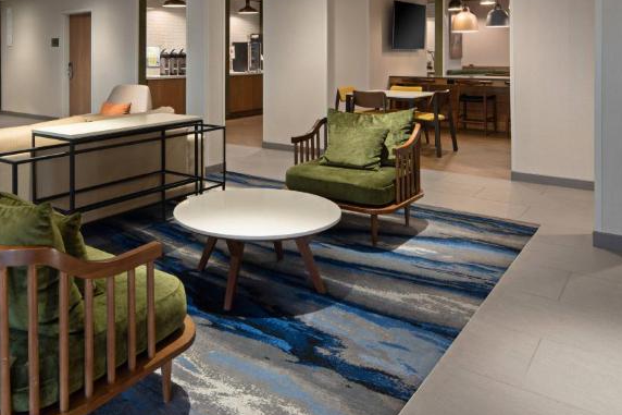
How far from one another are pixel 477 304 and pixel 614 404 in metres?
0.97

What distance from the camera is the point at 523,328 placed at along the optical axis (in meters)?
3.06

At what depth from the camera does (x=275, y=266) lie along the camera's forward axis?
12.3ft

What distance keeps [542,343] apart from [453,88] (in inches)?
307

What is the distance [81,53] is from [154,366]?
10070 millimetres

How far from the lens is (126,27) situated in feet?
32.2

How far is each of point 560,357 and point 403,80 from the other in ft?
23.7

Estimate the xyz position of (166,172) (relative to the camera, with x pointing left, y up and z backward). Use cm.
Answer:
(122, 29, -517)

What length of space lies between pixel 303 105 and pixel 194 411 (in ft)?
20.5

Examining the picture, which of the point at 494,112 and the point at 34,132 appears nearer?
the point at 34,132

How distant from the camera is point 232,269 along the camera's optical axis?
314cm

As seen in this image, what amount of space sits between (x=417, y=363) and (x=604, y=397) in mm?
675

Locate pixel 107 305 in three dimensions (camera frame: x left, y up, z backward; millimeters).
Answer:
(631, -302, -1891)

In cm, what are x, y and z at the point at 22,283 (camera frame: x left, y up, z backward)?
(79, -21, -165)

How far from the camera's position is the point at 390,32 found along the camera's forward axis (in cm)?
954

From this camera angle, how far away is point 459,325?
308 centimetres

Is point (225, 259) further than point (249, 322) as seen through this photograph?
Yes

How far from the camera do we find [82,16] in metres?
10.7

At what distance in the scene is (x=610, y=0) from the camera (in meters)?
4.09

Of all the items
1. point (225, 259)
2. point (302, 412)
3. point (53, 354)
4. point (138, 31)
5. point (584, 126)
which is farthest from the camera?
point (138, 31)

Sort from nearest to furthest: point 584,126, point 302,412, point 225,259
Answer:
point 302,412, point 225,259, point 584,126

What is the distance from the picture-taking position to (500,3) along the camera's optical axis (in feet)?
46.2

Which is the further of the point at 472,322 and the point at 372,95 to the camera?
the point at 372,95
